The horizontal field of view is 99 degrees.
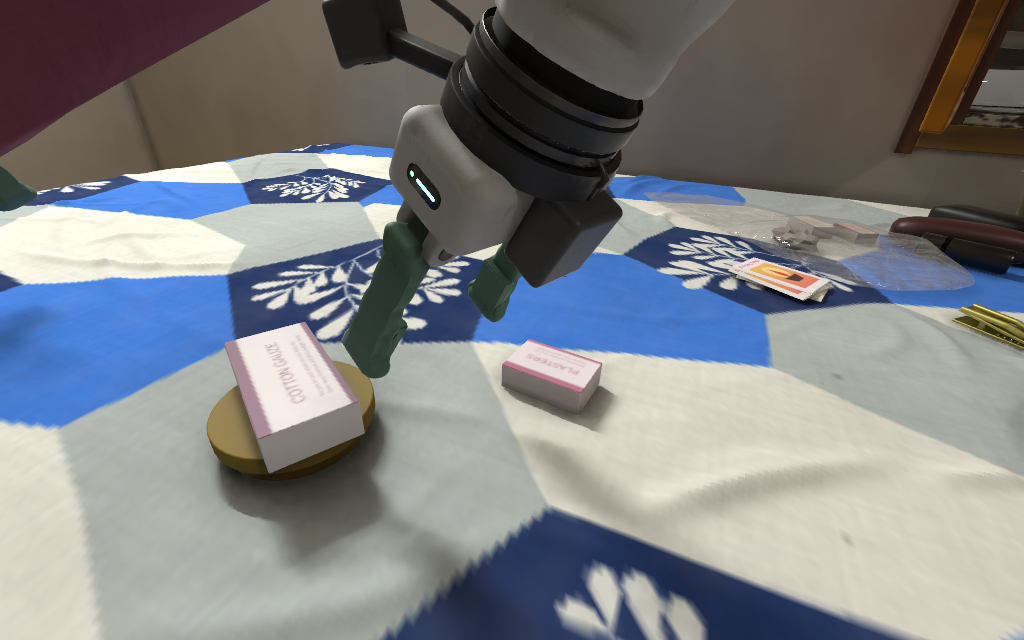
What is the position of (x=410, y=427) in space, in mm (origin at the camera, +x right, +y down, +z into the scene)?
(-67, 70, 290)

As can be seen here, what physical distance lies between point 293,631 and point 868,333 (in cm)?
50.1

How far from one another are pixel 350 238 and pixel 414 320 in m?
0.253

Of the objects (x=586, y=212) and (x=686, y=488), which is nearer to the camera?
(x=586, y=212)

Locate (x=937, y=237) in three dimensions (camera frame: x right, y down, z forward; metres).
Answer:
(0.570, -0.111, 0.593)

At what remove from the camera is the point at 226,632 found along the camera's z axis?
0.180m

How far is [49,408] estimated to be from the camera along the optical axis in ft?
0.968

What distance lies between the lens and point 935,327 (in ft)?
1.394

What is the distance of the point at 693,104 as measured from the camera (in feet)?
3.231

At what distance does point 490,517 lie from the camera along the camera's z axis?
23.3cm

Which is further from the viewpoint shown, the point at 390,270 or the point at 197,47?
the point at 197,47

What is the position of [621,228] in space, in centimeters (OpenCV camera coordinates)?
(16.5, -13.8, 66.6)

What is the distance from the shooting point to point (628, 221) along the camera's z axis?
0.712 m

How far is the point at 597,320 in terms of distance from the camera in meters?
0.424

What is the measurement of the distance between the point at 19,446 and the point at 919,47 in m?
1.305

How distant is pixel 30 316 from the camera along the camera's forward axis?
0.397 metres

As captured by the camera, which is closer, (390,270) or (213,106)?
(390,270)

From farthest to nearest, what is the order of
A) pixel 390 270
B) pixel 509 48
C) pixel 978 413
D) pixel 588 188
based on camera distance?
pixel 978 413 → pixel 390 270 → pixel 588 188 → pixel 509 48

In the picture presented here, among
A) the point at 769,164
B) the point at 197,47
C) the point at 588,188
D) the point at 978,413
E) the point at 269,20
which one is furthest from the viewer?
the point at 197,47

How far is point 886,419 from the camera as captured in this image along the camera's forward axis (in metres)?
0.313

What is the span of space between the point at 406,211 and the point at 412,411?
0.167m

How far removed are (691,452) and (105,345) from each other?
0.455 metres

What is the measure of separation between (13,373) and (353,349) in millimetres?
307
